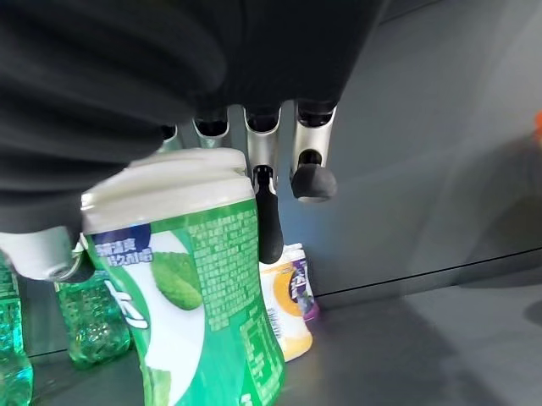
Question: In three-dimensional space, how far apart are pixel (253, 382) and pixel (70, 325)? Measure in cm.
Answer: The distance is about 30.4 centimetres.

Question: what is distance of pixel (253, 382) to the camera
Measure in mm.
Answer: 92 millimetres.

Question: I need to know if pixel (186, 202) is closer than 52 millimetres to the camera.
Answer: No

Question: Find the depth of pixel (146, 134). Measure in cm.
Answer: Approximately 5.8 centimetres.

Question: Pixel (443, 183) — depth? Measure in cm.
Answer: Looks like 28.2 centimetres.

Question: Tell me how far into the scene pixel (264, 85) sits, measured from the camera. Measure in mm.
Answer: I'd say 67 millimetres.

